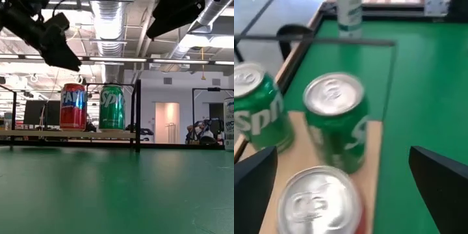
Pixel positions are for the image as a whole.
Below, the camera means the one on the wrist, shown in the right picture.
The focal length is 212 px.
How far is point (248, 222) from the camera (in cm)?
7.6
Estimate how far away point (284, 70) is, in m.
0.475
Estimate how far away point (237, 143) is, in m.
0.358
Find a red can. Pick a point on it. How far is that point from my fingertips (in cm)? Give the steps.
Where the fingertips would meet: pixel (344, 156), depth ~ 11.0 cm
Red can: pixel (319, 203), depth ~ 13.6 cm
Forward = object depth - fingertip depth = 13.6 - 11.0 = 2.6 cm
Right of the fingertips ~ -1.3 cm
Down from the fingertips ~ 3.5 cm
Distance = sqrt(forward**2 + right**2 + down**2) = sqrt(2.6**2 + (-1.3)**2 + 3.5**2) = 4.5 cm
